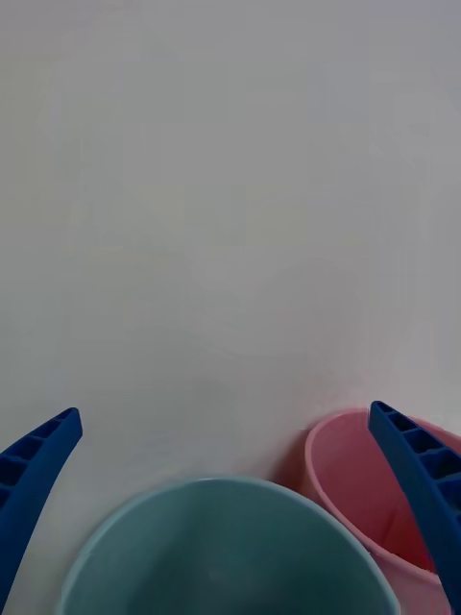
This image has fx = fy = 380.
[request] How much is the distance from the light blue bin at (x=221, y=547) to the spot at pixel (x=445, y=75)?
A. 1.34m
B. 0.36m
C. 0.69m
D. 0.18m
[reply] B.
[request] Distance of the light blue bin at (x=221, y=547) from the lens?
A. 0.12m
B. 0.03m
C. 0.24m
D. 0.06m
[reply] C.
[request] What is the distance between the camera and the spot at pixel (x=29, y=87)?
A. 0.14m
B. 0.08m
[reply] A.
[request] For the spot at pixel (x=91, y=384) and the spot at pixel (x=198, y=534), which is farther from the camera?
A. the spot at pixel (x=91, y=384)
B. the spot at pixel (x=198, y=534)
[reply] B.
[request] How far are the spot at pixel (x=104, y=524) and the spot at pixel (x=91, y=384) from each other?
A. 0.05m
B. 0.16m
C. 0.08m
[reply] C.
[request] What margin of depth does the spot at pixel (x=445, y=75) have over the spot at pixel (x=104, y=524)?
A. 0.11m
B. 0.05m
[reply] B.
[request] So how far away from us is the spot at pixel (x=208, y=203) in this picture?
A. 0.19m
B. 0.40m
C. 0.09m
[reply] A.
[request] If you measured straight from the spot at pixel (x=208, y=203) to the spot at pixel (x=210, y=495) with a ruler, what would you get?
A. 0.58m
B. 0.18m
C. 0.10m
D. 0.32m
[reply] B.
